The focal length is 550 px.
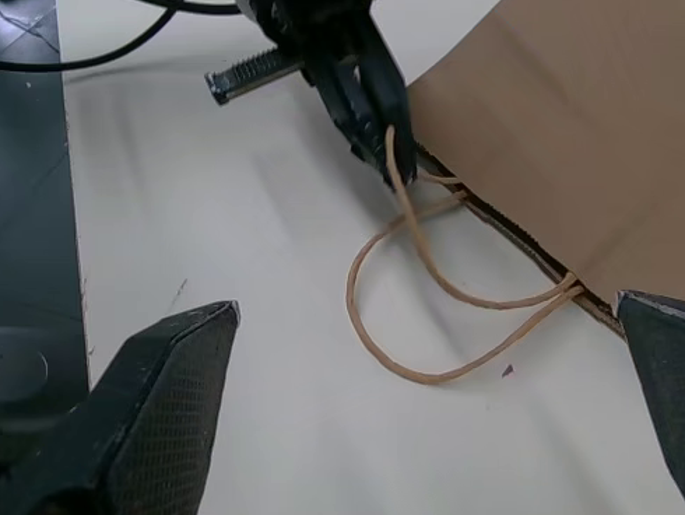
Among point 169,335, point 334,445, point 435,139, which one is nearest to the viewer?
point 169,335

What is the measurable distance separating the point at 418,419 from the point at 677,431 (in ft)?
0.460

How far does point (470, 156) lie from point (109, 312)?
0.614 feet

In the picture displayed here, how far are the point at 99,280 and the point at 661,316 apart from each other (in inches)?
9.75

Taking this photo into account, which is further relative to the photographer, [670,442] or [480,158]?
[480,158]

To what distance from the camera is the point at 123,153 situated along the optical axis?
12.51 inches

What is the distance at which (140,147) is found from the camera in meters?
0.320

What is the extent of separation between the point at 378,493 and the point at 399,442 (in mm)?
20

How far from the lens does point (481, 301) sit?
239mm

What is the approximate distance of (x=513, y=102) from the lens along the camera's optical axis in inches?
10.81

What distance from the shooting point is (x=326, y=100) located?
0.237 meters

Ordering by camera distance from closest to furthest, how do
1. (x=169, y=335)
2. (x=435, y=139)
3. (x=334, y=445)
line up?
(x=169, y=335), (x=334, y=445), (x=435, y=139)

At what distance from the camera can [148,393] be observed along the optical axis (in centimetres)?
6.7

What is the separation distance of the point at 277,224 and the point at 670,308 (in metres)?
0.213

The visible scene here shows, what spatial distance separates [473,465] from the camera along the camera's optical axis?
201mm

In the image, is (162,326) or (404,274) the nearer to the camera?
(162,326)

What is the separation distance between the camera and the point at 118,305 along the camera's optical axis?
0.258m

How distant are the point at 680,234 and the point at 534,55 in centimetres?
11.9

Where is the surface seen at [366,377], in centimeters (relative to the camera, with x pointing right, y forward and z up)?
(1.0, 22.6, -4.9)

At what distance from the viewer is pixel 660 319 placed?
0.276 ft

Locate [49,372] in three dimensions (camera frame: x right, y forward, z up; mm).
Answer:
(-203, 393, -80)

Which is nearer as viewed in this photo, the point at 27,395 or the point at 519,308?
the point at 519,308

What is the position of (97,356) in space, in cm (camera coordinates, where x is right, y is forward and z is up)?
(-10.6, 24.4, -4.3)
